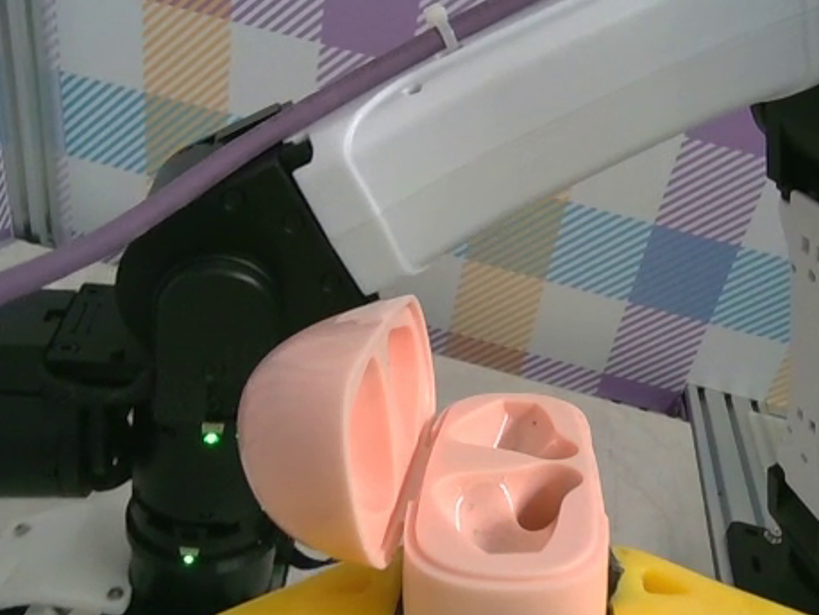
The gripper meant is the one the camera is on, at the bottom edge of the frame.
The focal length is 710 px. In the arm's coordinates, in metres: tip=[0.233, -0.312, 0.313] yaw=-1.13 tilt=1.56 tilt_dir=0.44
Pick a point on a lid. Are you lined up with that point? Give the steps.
Lid: pixel (338, 406)
Where the gripper would land if lowered straight down: (507, 589)
Gap right in the picture ≈ -0.022 m
Gap up in the picture ≈ -0.014 m (as if seen from straight overhead; perspective puts the point's pixel above the landing spot)
Picture right, in the arm's axes = (cos(yaw), sin(yaw)) = (cos(-1.13), sin(-1.13)) = (0.427, -0.904)
Picture up, in the arm's axes = (-sin(yaw), cos(yaw)) = (0.904, 0.427)
Move = gap right * picture right + gap up * picture up = -0.022 * (0.427, -0.904) + (-0.014) * (0.904, 0.427) = (-0.022, 0.014) m
Goal = tip + move = (0.233, -0.312) + (-0.022, 0.014) = (0.211, -0.298) m
Distance to move = sqrt((-0.022)^2 + 0.014^2) = 0.026 m
Lined up (within 0.02 m)? 0.026 >= 0.02, so no
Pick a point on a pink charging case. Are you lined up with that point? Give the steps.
Pink charging case: pixel (489, 496)
Where the gripper would land if lowered straight down: (507, 589)
Gap right in the picture ≈ -0.007 m
Gap up in the picture ≈ -0.007 m (as if seen from straight overhead; perspective puts the point's pixel above the landing spot)
Picture right, in the arm's axes = (cos(yaw), sin(yaw)) = (cos(-1.13), sin(-1.13)) = (0.427, -0.904)
Picture up, in the arm's axes = (-sin(yaw), cos(yaw)) = (0.904, 0.427)
Move = gap right * picture right + gap up * picture up = -0.007 * (0.427, -0.904) + (-0.007) * (0.904, 0.427) = (-0.009, 0.003) m
Goal = tip + move = (0.233, -0.312) + (-0.009, 0.003) = (0.224, -0.309) m
Distance to move = sqrt((-0.009)^2 + 0.003^2) = 0.009 m
Lined up (within 0.02 m)? 0.009 < 0.02, so yes
